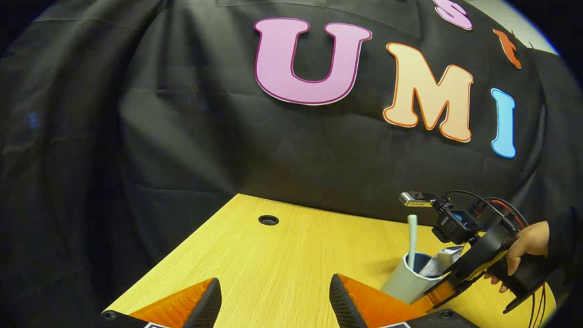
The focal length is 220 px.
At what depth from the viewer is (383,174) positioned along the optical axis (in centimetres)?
61.9

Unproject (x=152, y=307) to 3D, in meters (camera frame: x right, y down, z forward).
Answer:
(-0.073, 0.083, 0.072)

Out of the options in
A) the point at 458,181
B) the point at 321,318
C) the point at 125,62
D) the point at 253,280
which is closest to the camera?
the point at 321,318

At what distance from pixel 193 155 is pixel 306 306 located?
547mm

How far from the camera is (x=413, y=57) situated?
1.668 feet

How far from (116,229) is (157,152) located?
36.1 centimetres

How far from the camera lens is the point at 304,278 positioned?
1.096ft

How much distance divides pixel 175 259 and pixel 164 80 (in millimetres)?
563

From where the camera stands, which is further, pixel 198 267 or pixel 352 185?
pixel 352 185

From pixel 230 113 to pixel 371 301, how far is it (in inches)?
23.52

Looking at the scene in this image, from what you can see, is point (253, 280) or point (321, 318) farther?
point (253, 280)

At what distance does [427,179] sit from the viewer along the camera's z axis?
60.3 centimetres

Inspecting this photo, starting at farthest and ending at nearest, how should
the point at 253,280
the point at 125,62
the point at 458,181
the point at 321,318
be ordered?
the point at 458,181 > the point at 125,62 > the point at 253,280 > the point at 321,318

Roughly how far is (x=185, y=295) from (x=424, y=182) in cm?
71.3

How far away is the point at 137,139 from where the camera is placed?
56.1 centimetres

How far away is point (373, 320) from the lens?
0.074 metres

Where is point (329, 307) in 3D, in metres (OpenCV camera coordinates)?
(0.065, 0.252, 0.267)

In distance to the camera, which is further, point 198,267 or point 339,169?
point 339,169

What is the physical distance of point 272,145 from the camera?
61.5cm

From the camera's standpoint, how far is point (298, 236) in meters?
0.480

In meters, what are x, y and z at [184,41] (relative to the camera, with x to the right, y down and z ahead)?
(-0.312, -0.440, 0.506)

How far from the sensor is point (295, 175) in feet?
2.107

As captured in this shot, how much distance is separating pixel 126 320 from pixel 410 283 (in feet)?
1.142
